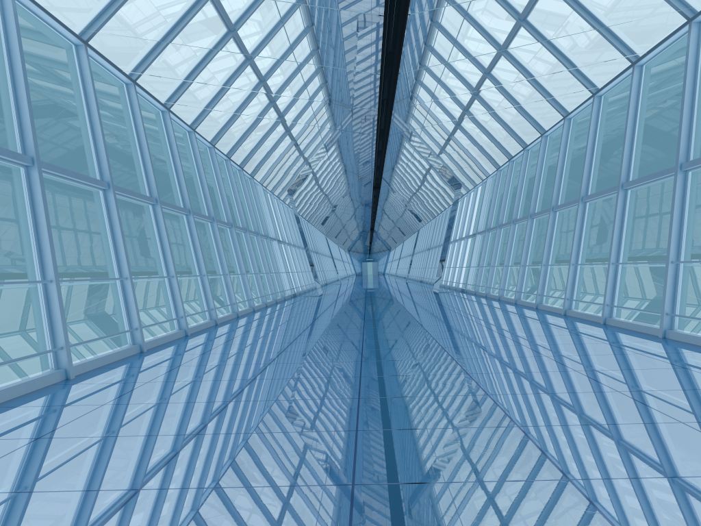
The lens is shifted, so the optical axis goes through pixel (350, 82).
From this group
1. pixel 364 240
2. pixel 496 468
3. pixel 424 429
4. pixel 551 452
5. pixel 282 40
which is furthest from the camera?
pixel 364 240

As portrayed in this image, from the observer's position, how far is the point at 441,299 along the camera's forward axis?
59.3 ft

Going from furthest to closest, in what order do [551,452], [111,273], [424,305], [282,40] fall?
[111,273], [424,305], [282,40], [551,452]

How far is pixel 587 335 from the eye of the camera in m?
8.09

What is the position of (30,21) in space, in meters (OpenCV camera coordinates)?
(-23.17, -4.39, 41.95)

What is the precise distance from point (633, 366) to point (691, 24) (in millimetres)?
5481

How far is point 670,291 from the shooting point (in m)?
7.75

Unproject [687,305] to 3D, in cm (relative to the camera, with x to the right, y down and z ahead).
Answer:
(1693, 1122, 2911)

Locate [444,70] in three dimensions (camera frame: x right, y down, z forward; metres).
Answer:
(1.37, -0.18, 8.46)

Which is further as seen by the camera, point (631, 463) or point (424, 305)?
point (424, 305)

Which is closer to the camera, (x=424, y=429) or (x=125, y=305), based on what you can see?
(x=424, y=429)

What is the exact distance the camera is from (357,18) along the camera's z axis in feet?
21.1

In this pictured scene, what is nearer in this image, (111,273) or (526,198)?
(111,273)

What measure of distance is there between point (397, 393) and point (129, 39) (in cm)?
617

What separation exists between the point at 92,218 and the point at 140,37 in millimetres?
25563

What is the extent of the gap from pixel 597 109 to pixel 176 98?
895 cm

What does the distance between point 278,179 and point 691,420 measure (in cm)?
1851

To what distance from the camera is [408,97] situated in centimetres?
945

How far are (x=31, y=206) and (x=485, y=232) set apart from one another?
1841 cm

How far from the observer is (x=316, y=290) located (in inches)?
923

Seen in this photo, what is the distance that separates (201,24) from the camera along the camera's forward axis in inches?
293

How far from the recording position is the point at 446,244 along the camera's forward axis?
24.6 m

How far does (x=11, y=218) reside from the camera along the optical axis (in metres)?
34.1
